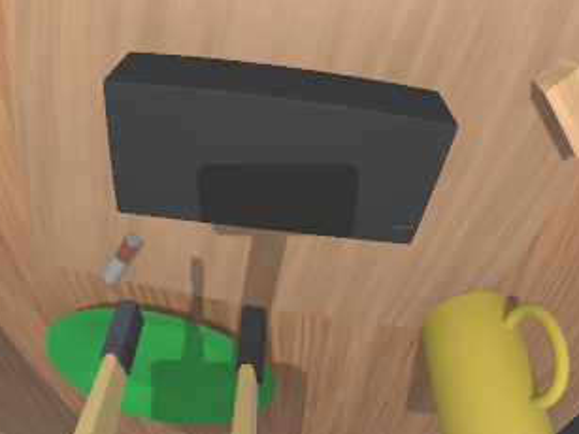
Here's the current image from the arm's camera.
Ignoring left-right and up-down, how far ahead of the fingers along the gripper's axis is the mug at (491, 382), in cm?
Around 4.4 centimeters.

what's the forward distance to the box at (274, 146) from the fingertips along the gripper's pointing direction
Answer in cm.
Around 8.2 centimeters.

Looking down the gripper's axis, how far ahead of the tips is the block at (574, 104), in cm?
Around 10.5 centimeters.

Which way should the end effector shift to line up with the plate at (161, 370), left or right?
Left.

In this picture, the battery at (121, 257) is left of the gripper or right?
Left.

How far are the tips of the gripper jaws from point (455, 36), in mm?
Around 160 millimeters.

